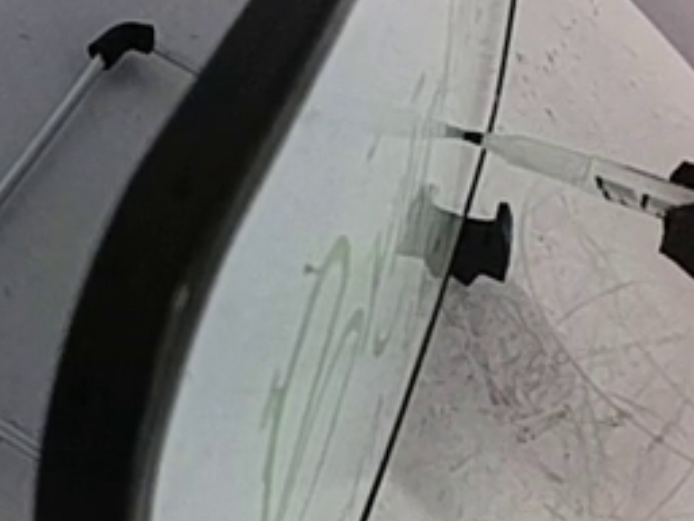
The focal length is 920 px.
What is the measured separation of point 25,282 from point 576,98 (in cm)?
31.9

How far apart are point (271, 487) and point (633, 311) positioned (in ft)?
1.155

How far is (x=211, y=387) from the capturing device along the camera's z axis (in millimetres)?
61

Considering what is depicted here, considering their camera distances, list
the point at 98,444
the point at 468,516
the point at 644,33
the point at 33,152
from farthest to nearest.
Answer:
the point at 644,33
the point at 468,516
the point at 33,152
the point at 98,444

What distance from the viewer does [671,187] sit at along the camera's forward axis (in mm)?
242

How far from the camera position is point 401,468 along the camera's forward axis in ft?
1.014

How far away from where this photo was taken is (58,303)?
0.876 feet

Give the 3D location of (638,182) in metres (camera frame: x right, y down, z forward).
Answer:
(0.080, -0.020, 0.243)

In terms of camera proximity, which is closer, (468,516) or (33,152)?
(33,152)

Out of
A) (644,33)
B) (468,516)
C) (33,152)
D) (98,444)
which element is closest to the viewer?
(98,444)

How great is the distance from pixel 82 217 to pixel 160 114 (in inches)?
2.24

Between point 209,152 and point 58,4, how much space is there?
29.6cm

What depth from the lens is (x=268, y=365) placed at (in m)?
0.078

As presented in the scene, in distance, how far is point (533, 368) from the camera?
0.366 meters

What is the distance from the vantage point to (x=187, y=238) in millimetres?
52

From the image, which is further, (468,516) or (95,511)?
(468,516)

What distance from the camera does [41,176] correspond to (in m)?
0.284

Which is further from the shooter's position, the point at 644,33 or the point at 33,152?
the point at 644,33

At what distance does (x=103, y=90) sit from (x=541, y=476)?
217 millimetres

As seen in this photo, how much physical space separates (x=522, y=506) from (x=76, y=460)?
0.302 m

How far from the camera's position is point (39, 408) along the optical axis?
0.249m

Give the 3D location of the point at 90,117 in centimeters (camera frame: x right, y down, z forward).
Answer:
(-8.8, -4.9, 30.5)

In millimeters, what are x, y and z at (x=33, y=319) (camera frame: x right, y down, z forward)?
(-92, 18, 260)
